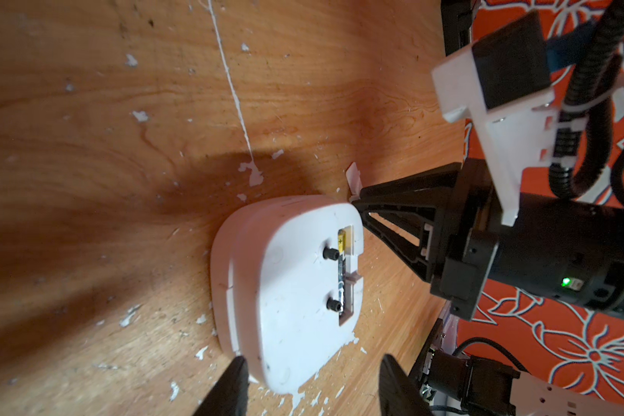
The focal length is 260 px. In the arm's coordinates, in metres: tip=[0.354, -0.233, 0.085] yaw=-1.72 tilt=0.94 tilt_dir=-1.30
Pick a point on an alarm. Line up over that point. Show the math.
Alarm: at (287, 287)
Where the gripper would land: (265, 341)
Gap right in the picture: about 0.012 m
Gap up in the picture: about 0.019 m
Picture right, in the arm's axes = (cos(yaw), sin(yaw)) = (cos(-1.72), sin(-1.72)) = (-0.149, -0.989)
Picture up, in the arm's axes = (-sin(yaw), cos(yaw)) = (0.989, -0.149)
Move = gap right * picture right + gap up * picture up = 0.012 * (-0.149, -0.989) + 0.019 * (0.989, -0.149) = (0.017, -0.015) m
Goal = tip + move = (0.354, -0.233) + (0.017, -0.015) = (0.371, -0.248) m
Length of the move = sqrt(0.017^2 + (-0.015)^2) = 0.023 m
Lined up before the move (within 0.02 m)? 0.023 >= 0.02, so no
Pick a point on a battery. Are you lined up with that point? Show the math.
Battery: at (341, 275)
Where the gripper would land: (265, 341)
Gap right in the picture: about 0.059 m
Gap up in the picture: about 0.013 m
Picture right, in the arm's axes = (cos(yaw), sin(yaw)) = (cos(-1.72), sin(-1.72)) = (-0.149, -0.989)
Picture up, in the arm's axes = (-sin(yaw), cos(yaw)) = (0.989, -0.149)
Move = gap right * picture right + gap up * picture up = 0.059 * (-0.149, -0.989) + 0.013 * (0.989, -0.149) = (0.004, -0.060) m
Goal = tip + move = (0.354, -0.233) + (0.004, -0.060) = (0.358, -0.293) m
Length of the move = sqrt(0.004^2 + (-0.060)^2) = 0.060 m
Lined up (within 0.02 m)? 0.060 >= 0.02, so no
